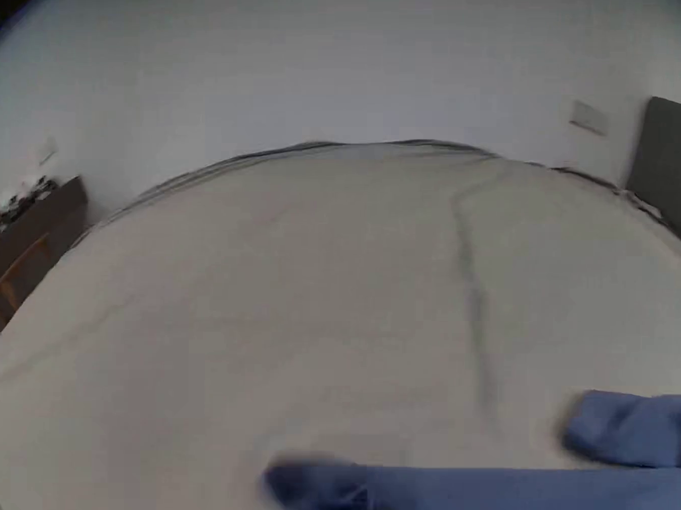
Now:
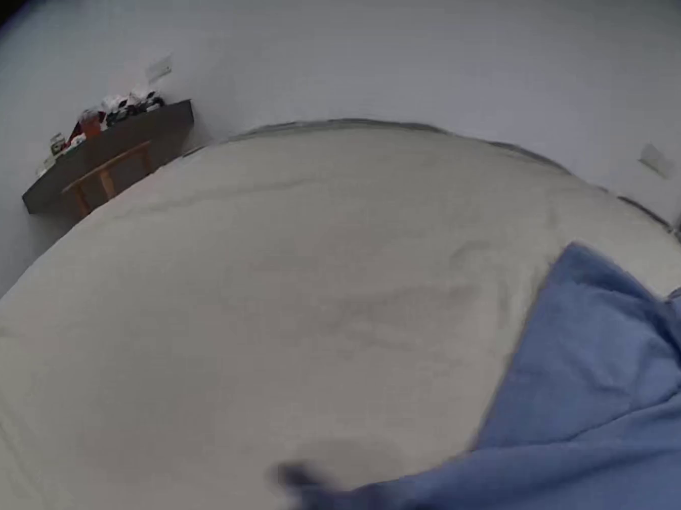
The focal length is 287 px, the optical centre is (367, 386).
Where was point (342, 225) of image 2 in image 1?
[130, 423]
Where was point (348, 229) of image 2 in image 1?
[133, 431]
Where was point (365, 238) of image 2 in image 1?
[146, 452]
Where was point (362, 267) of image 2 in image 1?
out of view
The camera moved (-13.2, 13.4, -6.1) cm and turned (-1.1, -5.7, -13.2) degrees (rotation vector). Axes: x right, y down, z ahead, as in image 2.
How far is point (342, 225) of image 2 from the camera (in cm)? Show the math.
Same point in image 1: (130, 423)
Lens distortion: too large to triangulate
Depth by eye ≈ 23.8 cm
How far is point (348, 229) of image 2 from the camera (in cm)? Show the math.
Same point in image 1: (133, 431)
Lens distortion: too large to triangulate
Depth by eye ≈ 23.4 cm
